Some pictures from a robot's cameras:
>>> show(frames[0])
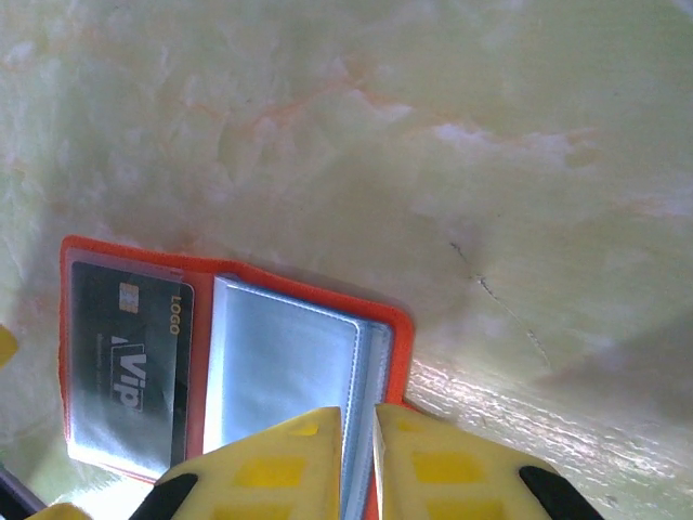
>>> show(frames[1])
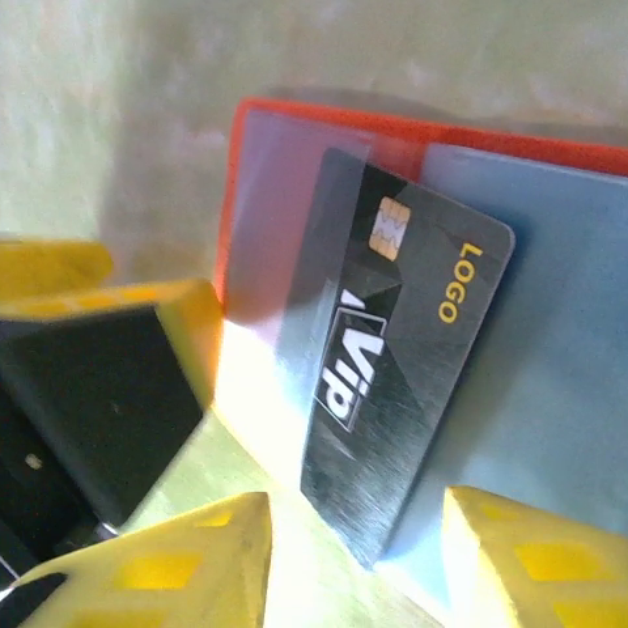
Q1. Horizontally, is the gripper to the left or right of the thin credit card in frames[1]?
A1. left

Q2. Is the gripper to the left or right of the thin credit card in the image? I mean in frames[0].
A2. right

